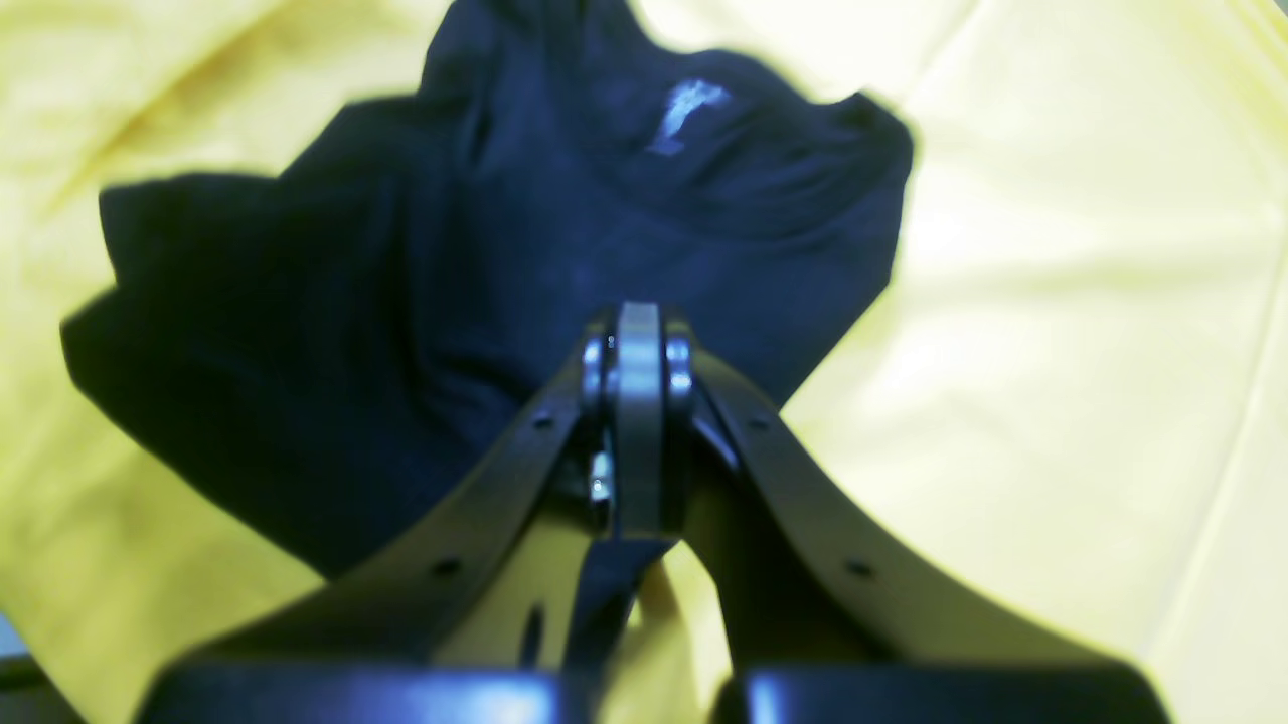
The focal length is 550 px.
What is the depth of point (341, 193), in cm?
22.1
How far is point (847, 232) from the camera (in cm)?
26.8
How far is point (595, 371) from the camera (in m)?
0.096
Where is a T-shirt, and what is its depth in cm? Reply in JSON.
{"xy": [319, 343], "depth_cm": 20.7}
